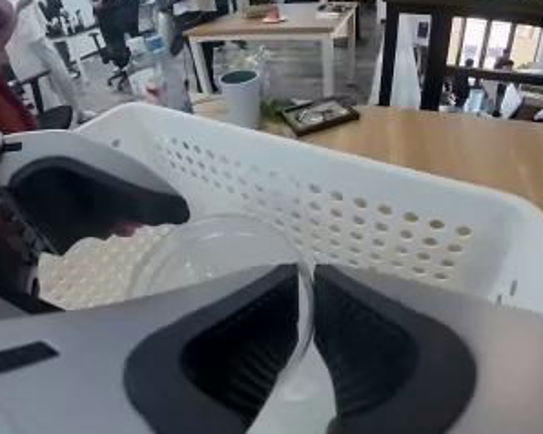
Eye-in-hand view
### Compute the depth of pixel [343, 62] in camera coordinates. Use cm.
The camera is 272.6 cm from pixel [343, 62].

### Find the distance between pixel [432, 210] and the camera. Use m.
About 0.141 m from the camera.

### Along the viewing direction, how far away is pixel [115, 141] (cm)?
Roughly 24.7 cm from the viewpoint.

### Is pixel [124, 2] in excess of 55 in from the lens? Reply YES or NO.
YES.

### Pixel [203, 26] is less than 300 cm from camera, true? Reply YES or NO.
YES.

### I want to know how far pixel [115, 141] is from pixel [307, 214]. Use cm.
19.5 cm or so.

